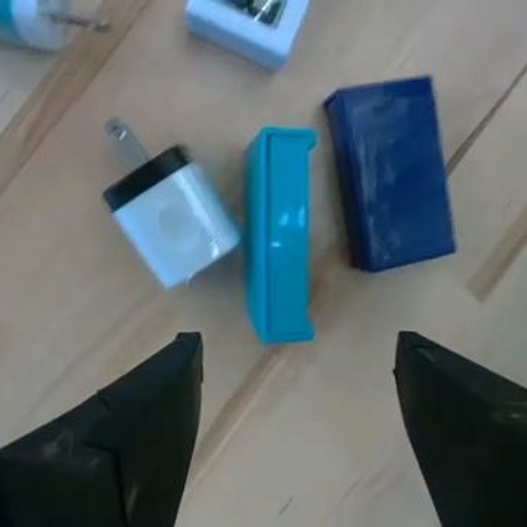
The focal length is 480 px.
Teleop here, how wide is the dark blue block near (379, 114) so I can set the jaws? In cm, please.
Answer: 3.5 cm
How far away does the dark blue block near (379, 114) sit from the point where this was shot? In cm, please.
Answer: 15.3 cm
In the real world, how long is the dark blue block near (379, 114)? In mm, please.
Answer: 60 mm
